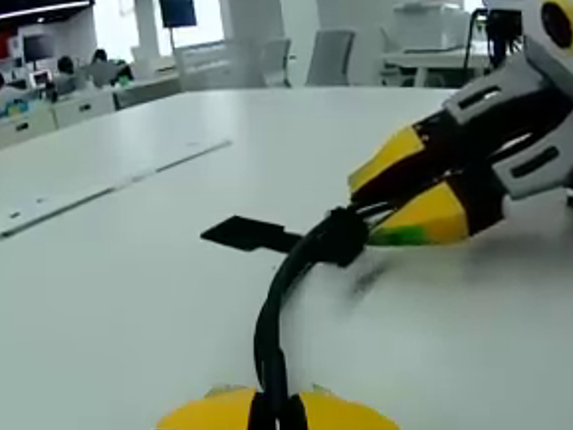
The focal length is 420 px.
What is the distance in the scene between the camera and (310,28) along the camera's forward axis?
3.767m

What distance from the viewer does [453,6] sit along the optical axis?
198.4 cm

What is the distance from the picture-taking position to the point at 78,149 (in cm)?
58.7

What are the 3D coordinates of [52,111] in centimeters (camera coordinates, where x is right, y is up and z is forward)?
(-124.3, 53.7, 193.1)

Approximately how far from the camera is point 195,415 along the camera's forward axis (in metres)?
0.087

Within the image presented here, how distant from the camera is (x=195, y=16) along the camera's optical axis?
3.463m

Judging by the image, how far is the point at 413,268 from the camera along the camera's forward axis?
20.0 cm

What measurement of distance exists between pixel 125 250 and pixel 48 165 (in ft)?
1.201

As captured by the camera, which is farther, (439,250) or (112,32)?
(112,32)

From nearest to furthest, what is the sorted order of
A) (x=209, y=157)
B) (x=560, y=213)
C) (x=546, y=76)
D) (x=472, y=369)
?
(x=472, y=369) < (x=546, y=76) < (x=560, y=213) < (x=209, y=157)

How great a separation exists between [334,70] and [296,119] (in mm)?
1770

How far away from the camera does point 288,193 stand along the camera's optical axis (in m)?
0.317

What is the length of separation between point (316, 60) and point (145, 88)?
3.617 ft

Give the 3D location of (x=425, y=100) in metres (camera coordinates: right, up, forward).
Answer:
(0.229, 0.186, 0.643)

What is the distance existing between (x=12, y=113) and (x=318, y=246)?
7.615 ft

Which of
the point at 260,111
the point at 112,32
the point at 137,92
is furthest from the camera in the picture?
the point at 112,32

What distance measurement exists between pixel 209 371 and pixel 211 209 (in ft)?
0.556

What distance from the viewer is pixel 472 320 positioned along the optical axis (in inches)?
6.17

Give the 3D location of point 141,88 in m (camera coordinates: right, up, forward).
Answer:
(-0.911, 0.795, 2.446)

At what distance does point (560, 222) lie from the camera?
217 mm

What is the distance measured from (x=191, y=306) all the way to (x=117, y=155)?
1.239 feet

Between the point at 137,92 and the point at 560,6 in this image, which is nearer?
the point at 560,6

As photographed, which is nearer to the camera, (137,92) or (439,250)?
(439,250)
